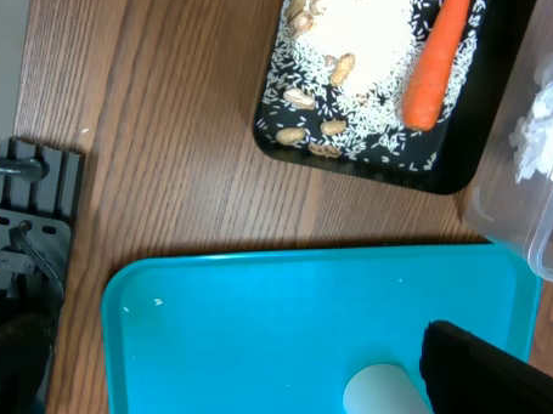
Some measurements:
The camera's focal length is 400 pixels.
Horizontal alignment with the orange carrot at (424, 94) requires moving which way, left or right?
right
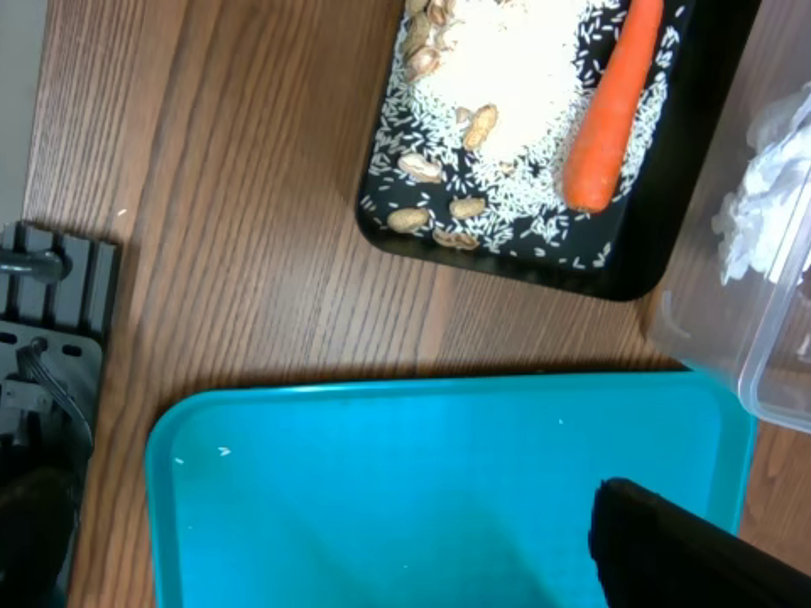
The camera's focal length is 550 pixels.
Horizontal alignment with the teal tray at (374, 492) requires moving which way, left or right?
right
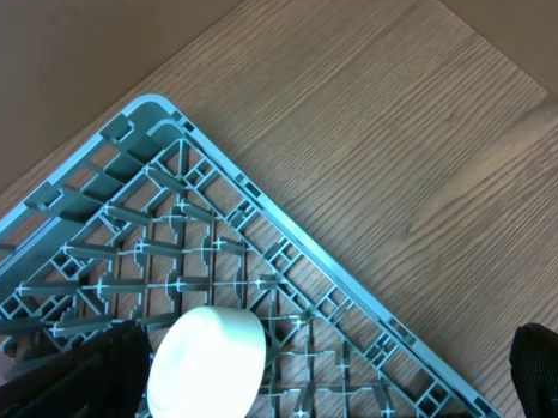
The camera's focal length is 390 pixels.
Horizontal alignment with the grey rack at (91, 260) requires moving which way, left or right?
left
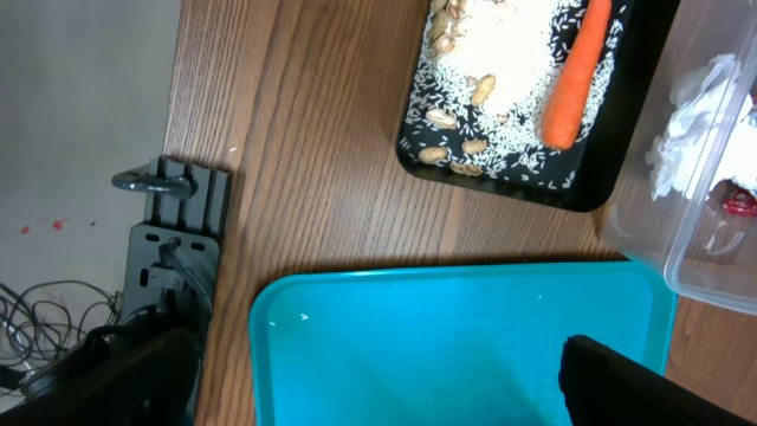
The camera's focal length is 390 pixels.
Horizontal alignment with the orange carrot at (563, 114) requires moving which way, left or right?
right
